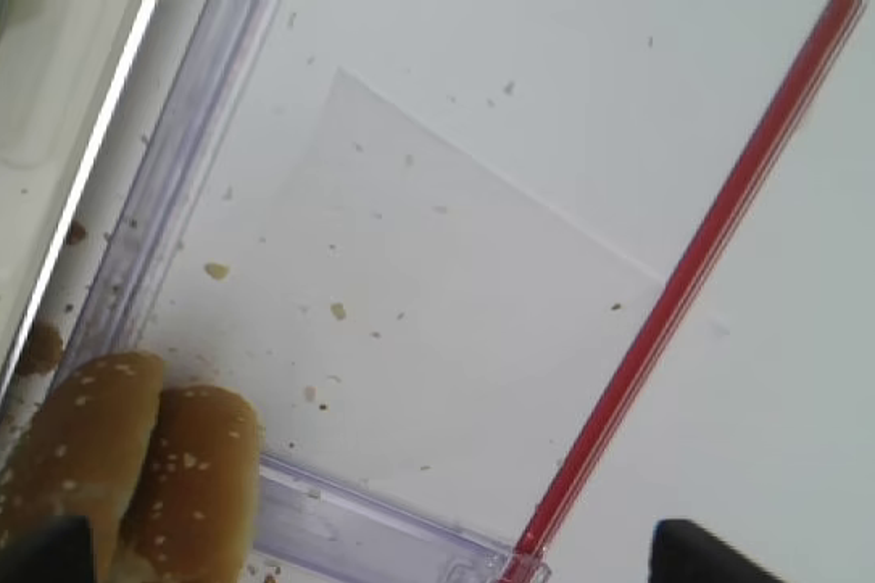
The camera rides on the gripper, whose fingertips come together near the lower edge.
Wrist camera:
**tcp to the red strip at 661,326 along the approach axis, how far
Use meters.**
About 0.157m along the axis.

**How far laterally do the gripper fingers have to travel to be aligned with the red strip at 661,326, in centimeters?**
10.0cm right, approximately.

